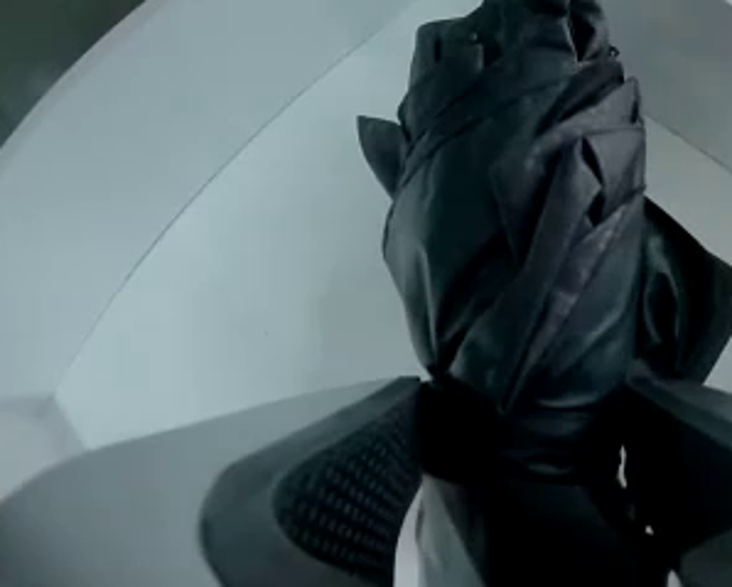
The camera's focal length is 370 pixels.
From the viewpoint of this photo, the umbrella near (x=524, y=200) is 0.085 metres away.
The umbrella near (x=524, y=200) lies at a distance from point (x=549, y=335) of about 0.036 metres.
Point (x=549, y=335) is at a depth of 0.087 metres.
The distance from the camera to point (x=728, y=106) is 0.094 metres.
The straight-line distance between point (x=249, y=295) and point (x=728, y=106) is 0.250 metres.
The distance separating point (x=610, y=3) and point (x=190, y=244) is roughly 0.245 metres.
The straight-line distance between point (x=566, y=249) and point (x=249, y=8) is 0.180 metres.
In the depth comparison of point (x=249, y=8) and point (x=566, y=249), the closer one is point (x=566, y=249).
